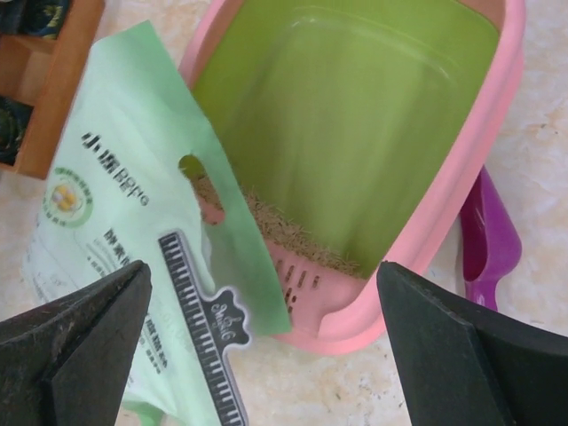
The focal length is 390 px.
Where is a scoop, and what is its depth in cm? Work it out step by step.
Location: (491, 241)
Edge pixels: (463, 241), (518, 238)
Span in pixels = √((518 − 463)² + (241 − 238)²) = 55 px
Real span ≈ 5.0 cm
Depth = focal length × real span ÷ span in pixels = 390 × 5.0 ÷ 55 = 35.5 cm
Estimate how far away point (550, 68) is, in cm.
40.8
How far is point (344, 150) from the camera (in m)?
0.435
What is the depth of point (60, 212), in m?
0.305
